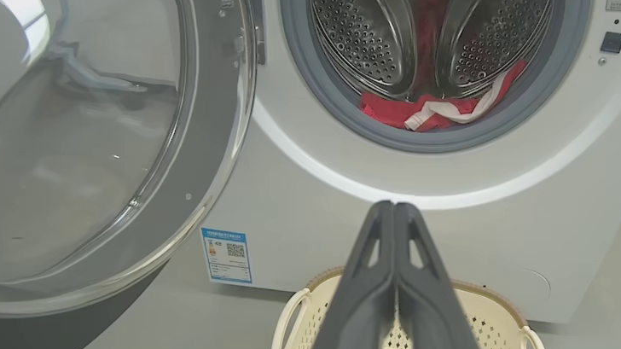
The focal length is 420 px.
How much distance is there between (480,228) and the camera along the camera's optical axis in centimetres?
53.1

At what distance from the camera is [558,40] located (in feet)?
1.27

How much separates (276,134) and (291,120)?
0.02m

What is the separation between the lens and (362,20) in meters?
0.54

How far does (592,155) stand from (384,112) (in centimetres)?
25.0

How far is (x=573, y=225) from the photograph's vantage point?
0.49 metres

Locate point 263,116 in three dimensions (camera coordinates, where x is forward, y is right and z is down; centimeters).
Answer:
(50.8, -5.3, -6.8)

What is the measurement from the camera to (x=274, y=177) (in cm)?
54.8

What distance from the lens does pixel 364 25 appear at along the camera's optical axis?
53.8cm

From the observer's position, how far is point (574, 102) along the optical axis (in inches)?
16.36

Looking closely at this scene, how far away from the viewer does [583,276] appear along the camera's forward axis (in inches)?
20.99

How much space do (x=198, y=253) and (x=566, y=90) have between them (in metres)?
0.55

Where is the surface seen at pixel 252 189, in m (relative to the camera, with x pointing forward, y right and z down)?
(0.566, -0.072, 0.020)

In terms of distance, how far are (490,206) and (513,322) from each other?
0.15m

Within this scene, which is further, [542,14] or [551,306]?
[551,306]

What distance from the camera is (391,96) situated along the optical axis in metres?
0.52

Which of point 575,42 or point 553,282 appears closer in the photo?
point 575,42

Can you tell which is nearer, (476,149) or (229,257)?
(476,149)

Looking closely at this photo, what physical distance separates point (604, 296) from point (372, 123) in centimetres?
59.5

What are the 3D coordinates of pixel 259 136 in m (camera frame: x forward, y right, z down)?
(0.515, -0.058, -0.044)

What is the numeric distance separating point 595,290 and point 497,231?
1.225ft
